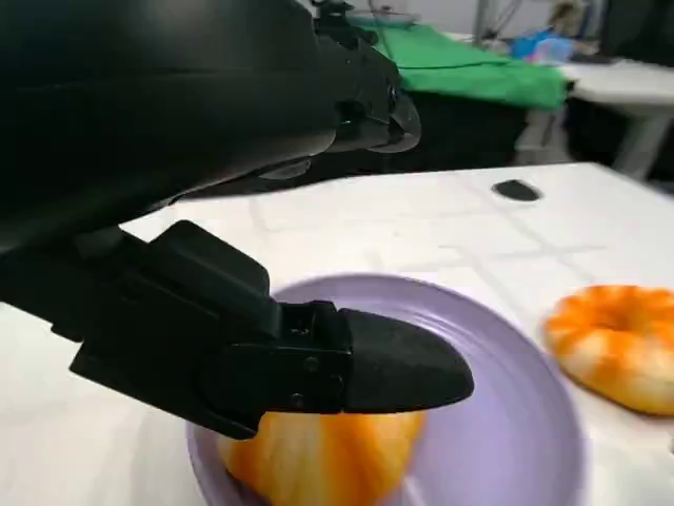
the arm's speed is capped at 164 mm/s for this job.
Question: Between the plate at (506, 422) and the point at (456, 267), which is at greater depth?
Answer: the point at (456, 267)

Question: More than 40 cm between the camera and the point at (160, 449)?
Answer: no

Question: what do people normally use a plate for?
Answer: holding or serving food

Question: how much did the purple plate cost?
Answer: can't tell from the photo

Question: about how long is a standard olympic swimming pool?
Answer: it's 50 metres long.

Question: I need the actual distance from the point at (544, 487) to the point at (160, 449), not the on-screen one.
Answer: 19.2 cm

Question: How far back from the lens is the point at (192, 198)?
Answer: 44.7 cm

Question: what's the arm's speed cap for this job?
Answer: 164 mm/s

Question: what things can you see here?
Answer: a black robot gripper, a purple plate, two orange and cream bread-like items, a white tabletop, a small black object and a green cloth in the background.

